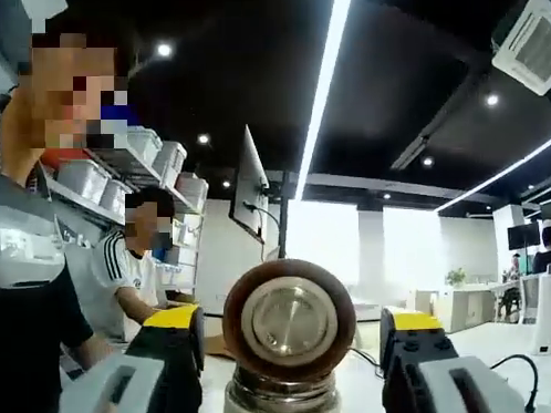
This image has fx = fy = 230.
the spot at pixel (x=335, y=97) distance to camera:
8.2 ft
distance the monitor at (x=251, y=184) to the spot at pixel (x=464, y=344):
3.2 ft
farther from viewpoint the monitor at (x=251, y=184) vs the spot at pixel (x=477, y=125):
the spot at pixel (x=477, y=125)
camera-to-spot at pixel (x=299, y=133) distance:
10.4 ft
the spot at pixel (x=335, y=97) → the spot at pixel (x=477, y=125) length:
6.9 ft
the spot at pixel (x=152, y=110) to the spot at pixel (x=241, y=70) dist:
5.1 ft
